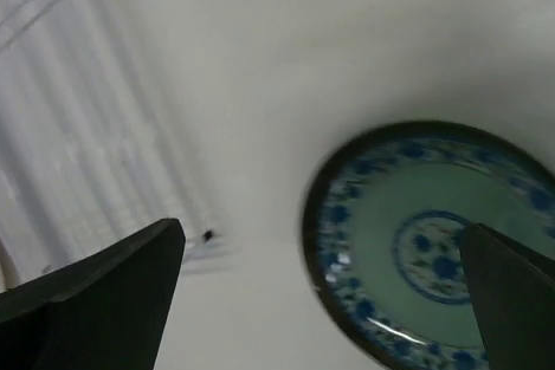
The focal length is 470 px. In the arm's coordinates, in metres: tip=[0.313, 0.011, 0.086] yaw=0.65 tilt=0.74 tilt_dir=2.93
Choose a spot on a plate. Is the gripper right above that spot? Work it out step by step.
Plate: at (393, 201)
Going straight down, the gripper lands at: (424, 154)
Gap right in the picture ≈ -0.015 m
Gap up in the picture ≈ -0.029 m
Picture right, in the arm's axes = (cos(yaw), sin(yaw)) = (cos(0.65), sin(0.65)) = (0.796, 0.605)
Picture up, in the arm's axes = (-sin(yaw), cos(yaw)) = (-0.605, 0.796)
Move = gap right · picture right + gap up · picture up = -0.015 · (0.796, 0.605) + (-0.029) · (-0.605, 0.796) = (0.006, -0.032) m
Target = tip + move = (0.313, 0.011) + (0.006, -0.032) = (0.319, -0.021) m
Distance to move = √(0.006² + (-0.032)²) = 0.033 m
Lined up (within 0.02 m)? 0.033 ≥ 0.02, so no
